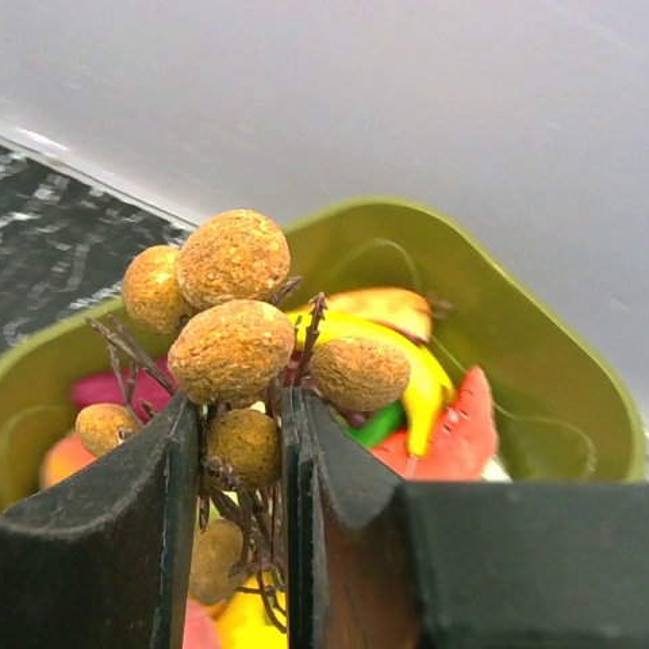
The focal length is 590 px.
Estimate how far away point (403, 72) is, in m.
0.440
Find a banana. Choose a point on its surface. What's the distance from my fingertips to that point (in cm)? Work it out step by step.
Where the fingertips would meet: pixel (244, 398), depth ≈ 14.9 cm
Banana: pixel (388, 304), depth ≈ 49.0 cm
Forward = object depth - fingertip depth = 49.0 - 14.9 = 34.1 cm
Right of the fingertips ≈ 10.2 cm
Down from the fingertips ≈ -3.9 cm
Distance = sqrt(forward^2 + right^2 + down^2) = sqrt(34.1^2 + 10.2^2 + (-3.9)^2) = 35.8 cm
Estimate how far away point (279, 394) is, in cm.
13.6
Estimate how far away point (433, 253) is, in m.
0.475
